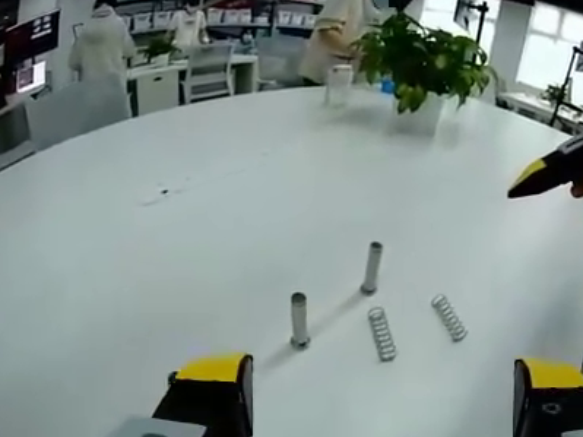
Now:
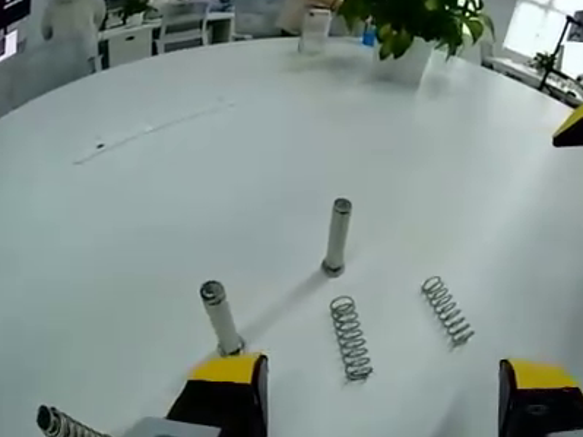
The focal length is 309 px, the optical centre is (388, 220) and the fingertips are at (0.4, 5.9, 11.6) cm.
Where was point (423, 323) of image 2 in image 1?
[433, 328]
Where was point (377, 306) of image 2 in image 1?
[401, 316]
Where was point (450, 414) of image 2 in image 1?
[452, 408]
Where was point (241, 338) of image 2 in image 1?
[307, 335]
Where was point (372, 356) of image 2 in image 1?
[397, 348]
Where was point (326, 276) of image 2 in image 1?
[363, 296]
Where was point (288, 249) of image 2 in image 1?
[328, 276]
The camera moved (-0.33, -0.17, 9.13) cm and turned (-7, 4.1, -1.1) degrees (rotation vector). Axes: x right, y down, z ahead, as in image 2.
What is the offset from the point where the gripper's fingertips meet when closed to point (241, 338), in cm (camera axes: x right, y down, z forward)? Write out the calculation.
Same point in image 1: (307, 335)
Lens distortion: too large to triangulate
Depth by eye ≈ 15.8 cm
Right of the camera ≈ -8.7 cm
Down from the camera ≈ 6.9 cm
Offset = (right, down, depth) - fingertips = (-8.7, 6.9, 15.8) - (0.4, 5.9, 11.6) = (-9.1, 1.0, 4.2) cm
Between the fingers? no
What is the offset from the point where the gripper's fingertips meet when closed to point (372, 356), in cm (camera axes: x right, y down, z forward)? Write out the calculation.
Same point in image 1: (397, 348)
Lens distortion: small
With the camera's turn undone = (397, 348) rotated by (7, -4.1, 1.1) degrees = (373, 306)
Disparity in y = 306 - 356 = -50 px
Pixels from centre = 306 - 220 = 86 px
Depth = (focal length · move down - pixels from centre · move ahead) / disparity = (309 · (-0.17) - 86 · 9.13) / (-50) = (-52.53 - 785.18) / (-50) = -837.71 / (-50) = 16.8 cm
Right of the camera ≈ -0.9 cm
Down from the camera ≈ 7.9 cm
Offset = (right, down, depth) - fingertips = (-0.9, 7.9, 16.8) - (0.4, 5.9, 11.6) = (-1.3, 2.0, 5.2) cm
Between the fingers? no
